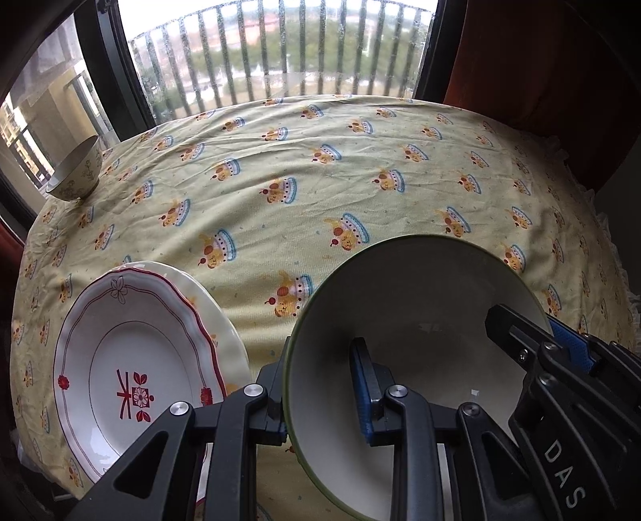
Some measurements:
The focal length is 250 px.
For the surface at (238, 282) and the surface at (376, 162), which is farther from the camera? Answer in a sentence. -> Of the two, the surface at (238, 282) and the surface at (376, 162), the farther is the surface at (376, 162).
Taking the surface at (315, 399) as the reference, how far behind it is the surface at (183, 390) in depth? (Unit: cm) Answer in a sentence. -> Relative to the camera, the surface at (183, 390) is deeper than the surface at (315, 399) by 4.4 centimetres.
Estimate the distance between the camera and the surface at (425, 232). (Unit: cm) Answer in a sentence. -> In camera coordinates, the surface at (425, 232) has a depth of 22.2 centimetres.
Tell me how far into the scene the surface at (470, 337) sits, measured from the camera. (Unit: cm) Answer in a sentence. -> Measured from the camera, the surface at (470, 337) is 11.3 centimetres away.
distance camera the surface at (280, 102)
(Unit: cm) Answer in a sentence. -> The surface at (280, 102) has a depth from the camera of 32.7 centimetres.
